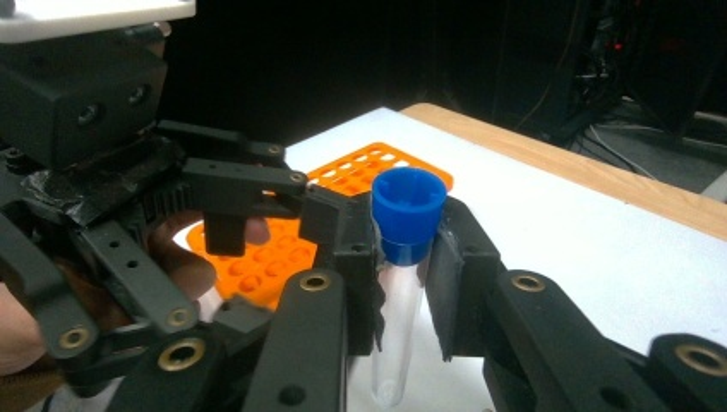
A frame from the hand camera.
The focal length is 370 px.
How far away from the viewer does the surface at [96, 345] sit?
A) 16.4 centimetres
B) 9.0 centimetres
B)
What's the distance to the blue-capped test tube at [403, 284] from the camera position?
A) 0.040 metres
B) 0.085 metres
B)
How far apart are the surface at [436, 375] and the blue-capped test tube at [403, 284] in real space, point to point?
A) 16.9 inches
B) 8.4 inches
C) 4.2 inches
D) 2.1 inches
B)
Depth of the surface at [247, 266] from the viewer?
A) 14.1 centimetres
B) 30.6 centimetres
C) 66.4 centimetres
B)
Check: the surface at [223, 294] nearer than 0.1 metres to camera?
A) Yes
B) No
B)
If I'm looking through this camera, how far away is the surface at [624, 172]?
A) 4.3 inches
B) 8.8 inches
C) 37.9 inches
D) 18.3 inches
D)
